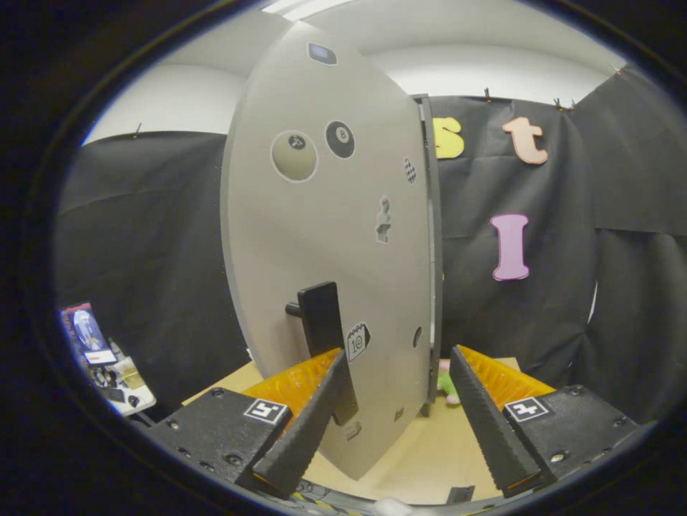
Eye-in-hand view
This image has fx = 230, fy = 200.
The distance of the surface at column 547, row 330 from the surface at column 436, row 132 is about 1181 millimetres.
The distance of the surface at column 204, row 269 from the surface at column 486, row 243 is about 1411 millimetres.
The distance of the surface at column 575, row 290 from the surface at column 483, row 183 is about 703 millimetres.
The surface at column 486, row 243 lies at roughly 810 millimetres from the camera.
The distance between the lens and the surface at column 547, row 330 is 676 millimetres.
